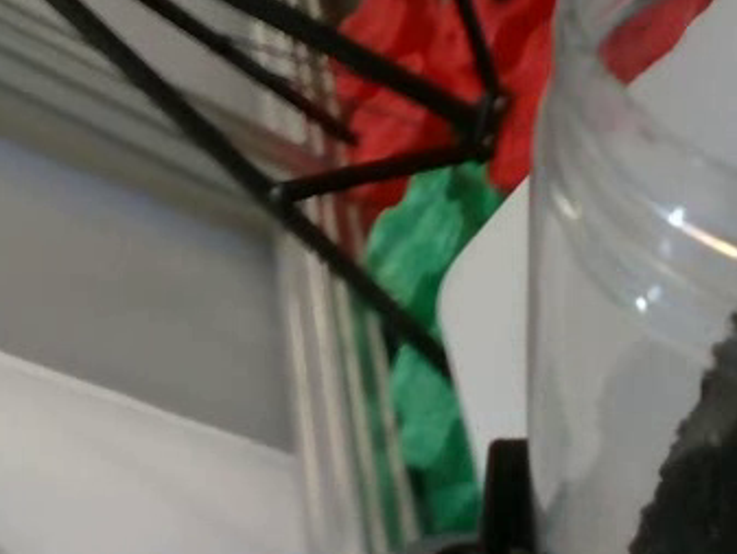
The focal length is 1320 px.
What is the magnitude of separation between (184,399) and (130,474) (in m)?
0.098

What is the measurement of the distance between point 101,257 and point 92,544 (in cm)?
27.8

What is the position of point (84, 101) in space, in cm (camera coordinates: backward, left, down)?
(-110.9, 23.1, -14.4)

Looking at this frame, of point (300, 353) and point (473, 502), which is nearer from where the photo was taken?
point (473, 502)

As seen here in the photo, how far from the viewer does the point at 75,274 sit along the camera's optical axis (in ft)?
3.352

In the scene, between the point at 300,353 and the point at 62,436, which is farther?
the point at 300,353

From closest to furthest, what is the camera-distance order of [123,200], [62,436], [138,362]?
1. [62,436]
2. [138,362]
3. [123,200]

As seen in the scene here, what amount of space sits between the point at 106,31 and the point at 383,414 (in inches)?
13.77

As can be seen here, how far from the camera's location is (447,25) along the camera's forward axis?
1172 mm

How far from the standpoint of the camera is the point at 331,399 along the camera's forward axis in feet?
3.221

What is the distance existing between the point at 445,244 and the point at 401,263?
0.048 m

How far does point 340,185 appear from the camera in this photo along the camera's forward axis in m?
0.891

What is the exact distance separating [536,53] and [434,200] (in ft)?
0.466

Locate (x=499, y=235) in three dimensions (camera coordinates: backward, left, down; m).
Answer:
(-0.842, -0.084, -0.027)

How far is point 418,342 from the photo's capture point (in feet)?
2.898

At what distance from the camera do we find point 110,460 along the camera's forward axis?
2.972ft

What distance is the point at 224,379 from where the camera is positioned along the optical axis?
1.034 m

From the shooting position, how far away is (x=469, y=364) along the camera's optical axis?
32.18 inches

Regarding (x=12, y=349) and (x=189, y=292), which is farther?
(x=189, y=292)

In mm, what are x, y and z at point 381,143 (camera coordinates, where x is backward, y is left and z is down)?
(-1163, -11, -118)

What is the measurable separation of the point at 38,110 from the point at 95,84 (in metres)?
0.050

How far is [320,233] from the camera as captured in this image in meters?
0.864

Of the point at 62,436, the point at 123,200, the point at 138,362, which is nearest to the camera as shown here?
the point at 62,436
